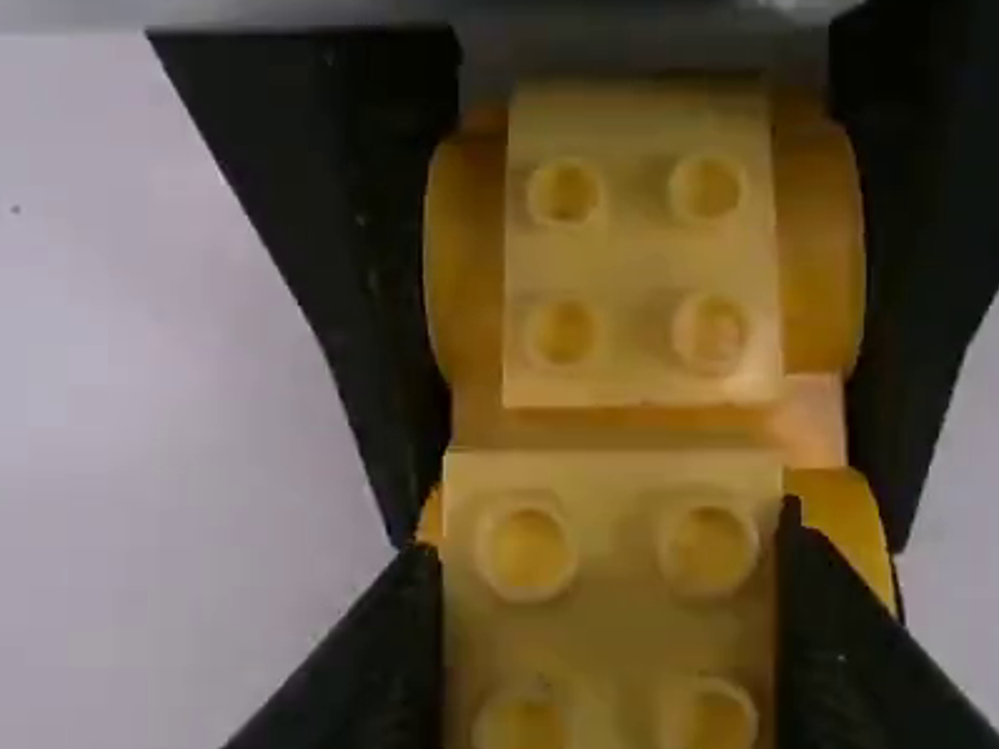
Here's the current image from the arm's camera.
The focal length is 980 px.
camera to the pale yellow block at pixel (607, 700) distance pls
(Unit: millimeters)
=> Roughly 87 millimetres
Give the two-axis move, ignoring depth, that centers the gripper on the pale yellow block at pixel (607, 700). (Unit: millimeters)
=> 1 millimetre left; 3 millimetres down
